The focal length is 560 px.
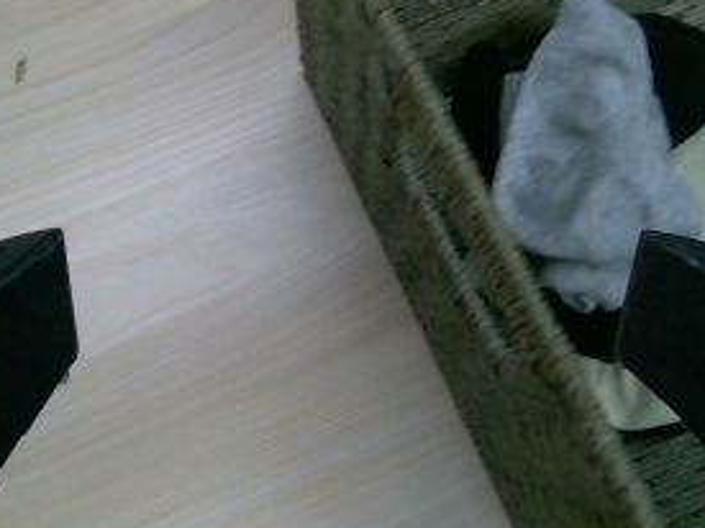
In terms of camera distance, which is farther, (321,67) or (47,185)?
(47,185)

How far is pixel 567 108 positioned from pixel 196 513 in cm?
21.4

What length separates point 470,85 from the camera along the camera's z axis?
0.769 feet

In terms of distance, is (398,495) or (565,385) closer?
(565,385)

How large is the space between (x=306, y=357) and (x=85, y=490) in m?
0.110

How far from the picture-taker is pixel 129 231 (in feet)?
0.847

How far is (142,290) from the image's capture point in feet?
0.828

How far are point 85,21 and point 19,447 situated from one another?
217 millimetres

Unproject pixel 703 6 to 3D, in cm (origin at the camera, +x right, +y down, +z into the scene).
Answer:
(17.8, -13.1, 29.2)

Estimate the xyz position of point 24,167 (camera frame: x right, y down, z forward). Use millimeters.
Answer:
(-164, -48, 264)

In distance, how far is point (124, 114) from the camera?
0.272 metres

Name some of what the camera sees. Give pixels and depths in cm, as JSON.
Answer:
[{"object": "grey sock", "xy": [590, 160], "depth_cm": 18.0}]

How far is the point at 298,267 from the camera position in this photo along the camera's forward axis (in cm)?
25.8

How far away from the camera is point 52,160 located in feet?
0.870

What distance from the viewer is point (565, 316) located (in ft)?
0.757

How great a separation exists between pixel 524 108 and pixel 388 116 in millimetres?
52

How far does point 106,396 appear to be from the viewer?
0.241 meters

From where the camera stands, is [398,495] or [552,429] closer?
[552,429]
